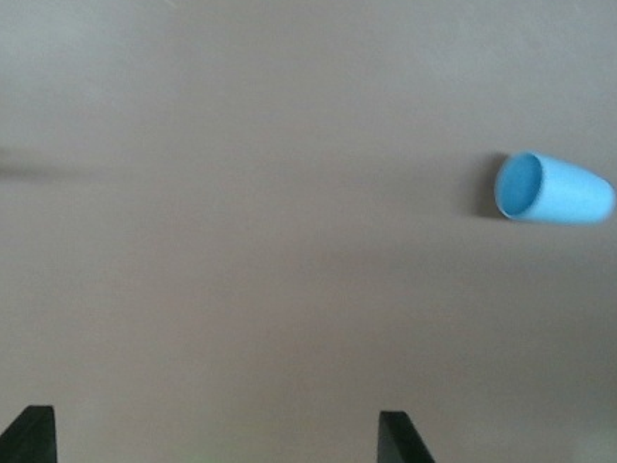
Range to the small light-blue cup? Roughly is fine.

59 centimeters

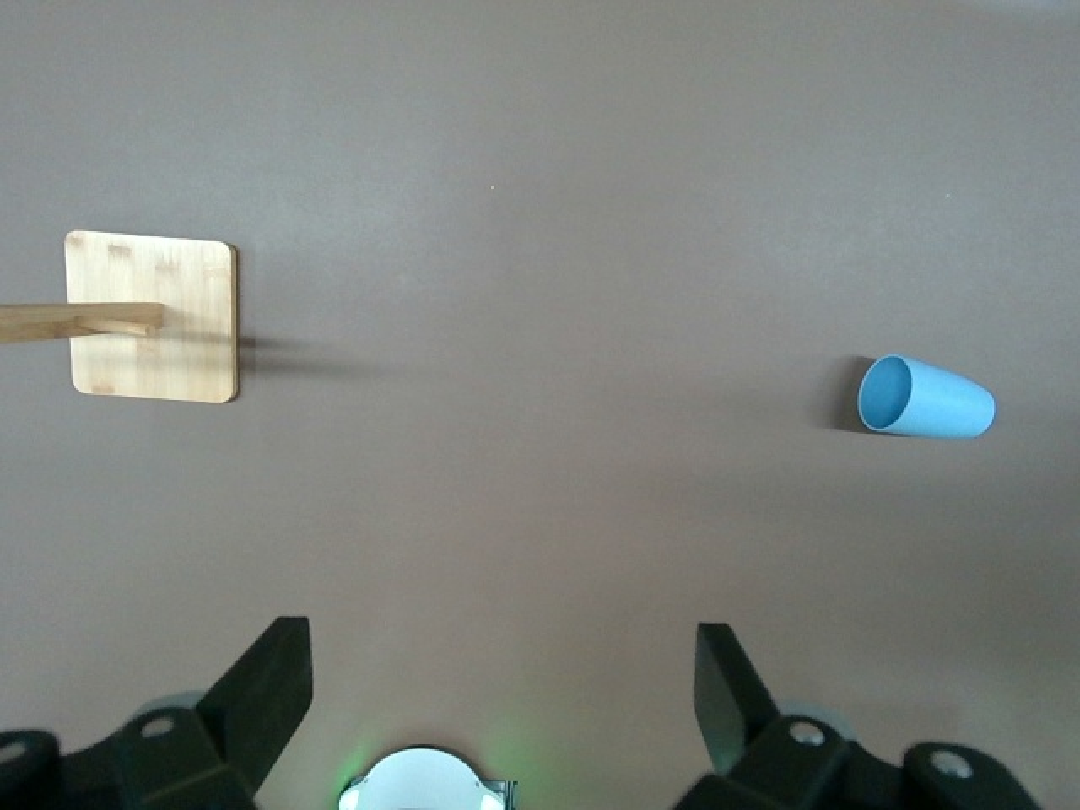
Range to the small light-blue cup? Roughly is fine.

63 centimeters

